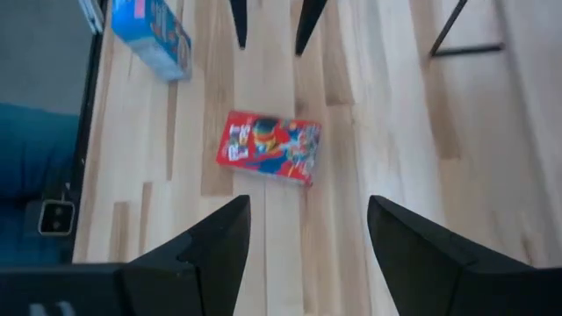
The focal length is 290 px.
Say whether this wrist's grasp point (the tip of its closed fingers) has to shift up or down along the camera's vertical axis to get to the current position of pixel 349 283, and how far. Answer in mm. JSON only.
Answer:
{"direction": "down", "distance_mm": 127}

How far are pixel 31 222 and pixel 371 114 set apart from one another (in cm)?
45.9

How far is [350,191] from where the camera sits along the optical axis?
0.36 metres

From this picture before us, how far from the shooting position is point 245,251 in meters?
0.10

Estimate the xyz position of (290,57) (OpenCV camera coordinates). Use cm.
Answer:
(1.1, -15.4, 42.1)

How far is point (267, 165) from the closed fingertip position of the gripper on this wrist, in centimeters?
23.5

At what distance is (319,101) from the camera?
1.307 feet

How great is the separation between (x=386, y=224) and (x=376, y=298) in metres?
0.29

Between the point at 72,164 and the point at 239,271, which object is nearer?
the point at 239,271

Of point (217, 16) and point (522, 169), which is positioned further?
point (217, 16)

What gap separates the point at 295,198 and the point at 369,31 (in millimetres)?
268

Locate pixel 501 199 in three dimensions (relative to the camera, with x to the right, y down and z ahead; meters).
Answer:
(0.262, 0.046, 0.334)

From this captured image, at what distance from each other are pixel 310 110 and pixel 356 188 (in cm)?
12.5

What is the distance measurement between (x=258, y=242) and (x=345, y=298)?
0.404 feet

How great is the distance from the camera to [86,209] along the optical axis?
1.336 feet

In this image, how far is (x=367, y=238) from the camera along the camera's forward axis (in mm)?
345

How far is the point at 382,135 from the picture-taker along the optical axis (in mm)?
374

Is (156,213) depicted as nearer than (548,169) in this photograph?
No

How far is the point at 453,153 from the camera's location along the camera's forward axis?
0.35 meters

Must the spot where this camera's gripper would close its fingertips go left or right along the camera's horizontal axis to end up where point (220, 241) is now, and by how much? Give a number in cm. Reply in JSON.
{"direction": "left", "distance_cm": 2.6}

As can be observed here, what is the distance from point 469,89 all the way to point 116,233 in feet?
1.70

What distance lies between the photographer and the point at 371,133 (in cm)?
37.7

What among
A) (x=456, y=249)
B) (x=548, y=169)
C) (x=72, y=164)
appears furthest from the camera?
(x=72, y=164)

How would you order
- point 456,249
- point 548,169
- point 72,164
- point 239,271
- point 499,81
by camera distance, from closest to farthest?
1. point 456,249
2. point 239,271
3. point 548,169
4. point 499,81
5. point 72,164

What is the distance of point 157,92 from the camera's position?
43.9 centimetres

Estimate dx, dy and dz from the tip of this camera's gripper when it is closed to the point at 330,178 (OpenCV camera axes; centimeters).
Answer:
(5.2, 0.5, 26.1)

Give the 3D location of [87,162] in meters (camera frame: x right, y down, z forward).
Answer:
(-0.297, 0.003, 0.425)
